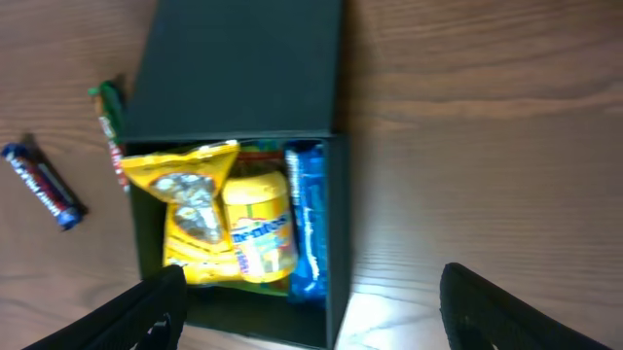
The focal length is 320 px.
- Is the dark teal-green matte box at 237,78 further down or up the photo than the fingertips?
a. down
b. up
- b
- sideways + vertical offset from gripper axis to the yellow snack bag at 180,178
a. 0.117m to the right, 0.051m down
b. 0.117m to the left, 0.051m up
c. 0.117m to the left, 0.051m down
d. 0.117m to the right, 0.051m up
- c
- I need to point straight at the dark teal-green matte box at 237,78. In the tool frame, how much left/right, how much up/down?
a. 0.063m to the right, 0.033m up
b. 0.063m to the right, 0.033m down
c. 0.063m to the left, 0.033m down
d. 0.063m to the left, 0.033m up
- d
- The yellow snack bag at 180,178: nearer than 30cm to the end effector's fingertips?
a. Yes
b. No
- a
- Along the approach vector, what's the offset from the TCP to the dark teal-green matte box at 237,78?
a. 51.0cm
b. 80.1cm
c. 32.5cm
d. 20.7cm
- d
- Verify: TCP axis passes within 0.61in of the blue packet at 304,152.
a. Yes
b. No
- b
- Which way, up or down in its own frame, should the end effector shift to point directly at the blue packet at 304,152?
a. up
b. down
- b
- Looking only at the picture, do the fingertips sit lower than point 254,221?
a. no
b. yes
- b
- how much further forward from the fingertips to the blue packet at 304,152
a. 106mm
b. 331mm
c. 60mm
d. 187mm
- d
